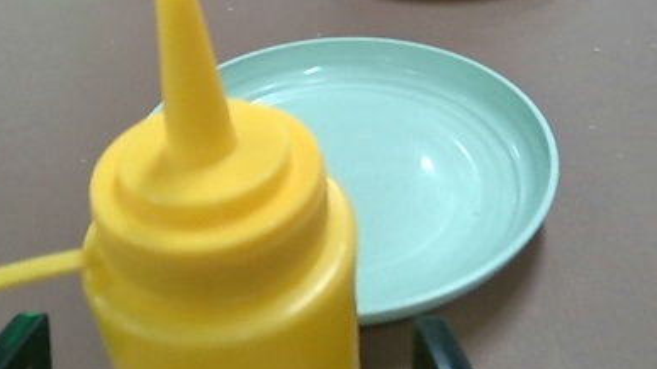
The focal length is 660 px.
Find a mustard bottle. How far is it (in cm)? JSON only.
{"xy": [221, 237], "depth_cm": 9.0}
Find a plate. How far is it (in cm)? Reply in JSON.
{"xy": [440, 152], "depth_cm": 32.4}
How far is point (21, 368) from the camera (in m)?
0.134
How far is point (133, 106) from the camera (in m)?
0.401
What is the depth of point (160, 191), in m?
0.093
